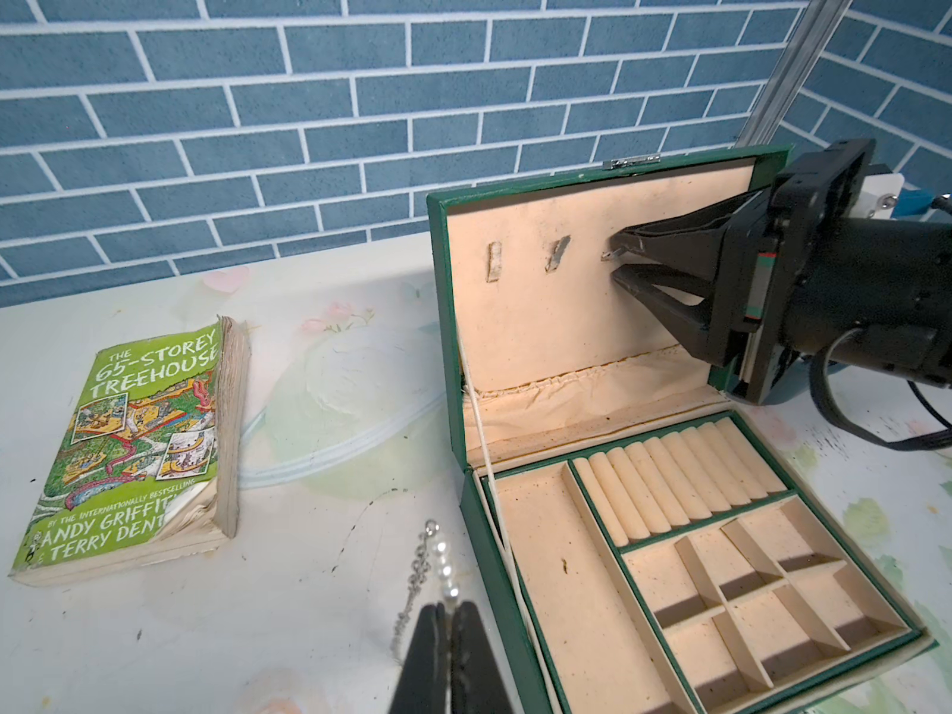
- Need the farther of the paperback seen at 137,452 and the hook seen at 611,253 from the camera.
- the paperback
- how far away is the raised lid seen at 539,321 from the camera in this shot
(in mm)
- 253 millimeters
- From this vantage point, how far off is the open jewelry box seen at 475,514? (in mm)
- 269 millimeters
